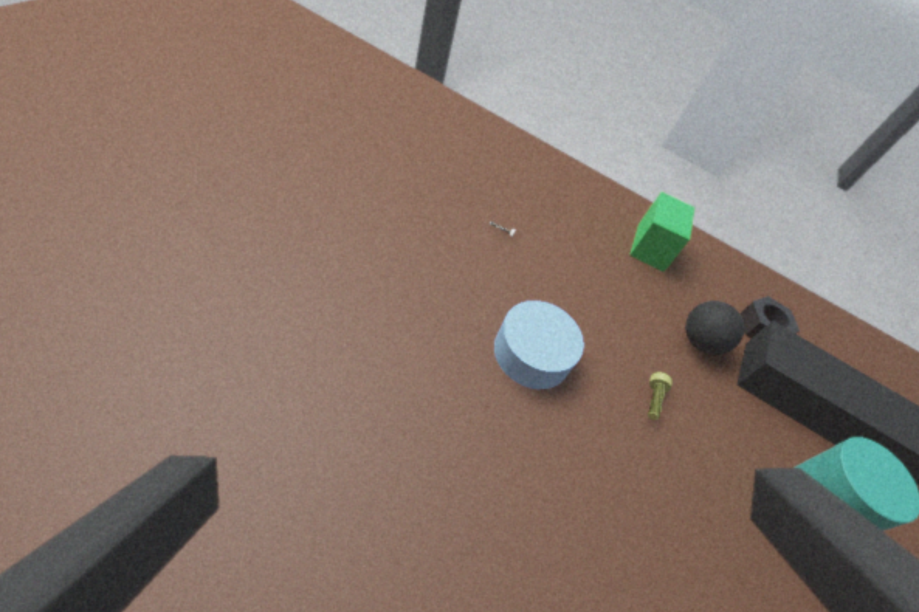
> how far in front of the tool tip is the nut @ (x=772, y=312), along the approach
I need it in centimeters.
34.9 centimeters
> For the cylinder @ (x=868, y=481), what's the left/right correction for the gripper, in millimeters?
right 204 millimeters
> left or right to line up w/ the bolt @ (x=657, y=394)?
right
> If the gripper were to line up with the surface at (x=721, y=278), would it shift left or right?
right
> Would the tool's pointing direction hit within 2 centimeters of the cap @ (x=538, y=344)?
no
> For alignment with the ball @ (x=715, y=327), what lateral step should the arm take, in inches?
right 6.6 inches
